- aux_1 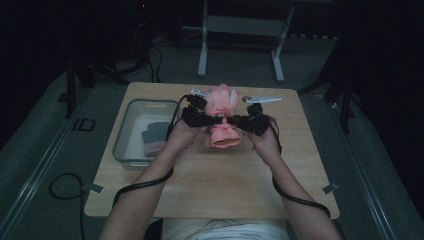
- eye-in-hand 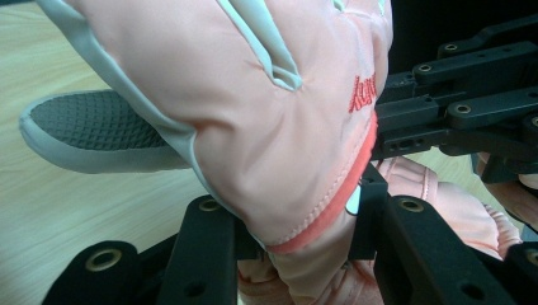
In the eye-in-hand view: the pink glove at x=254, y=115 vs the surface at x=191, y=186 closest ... The pink glove at x=254, y=115.
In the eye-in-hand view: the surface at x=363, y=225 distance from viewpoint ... 80 mm.
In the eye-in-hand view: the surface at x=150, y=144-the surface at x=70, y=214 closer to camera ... The surface at x=150, y=144.
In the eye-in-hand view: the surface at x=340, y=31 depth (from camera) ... 72 mm.
